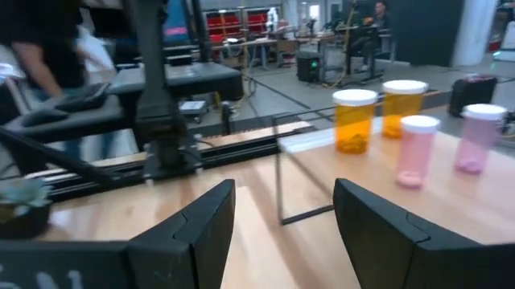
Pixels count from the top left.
Input: Of the gripper's right or left sides in the wrist camera view, which one lacks the white cap at pixel (349, 97)?
A) left
B) right
Output: A)
Input: From the camera's view, which side of the pink bottle at pixel (421, 125), left or right, is nearer to the gripper?
A) left
B) right
Output: A)
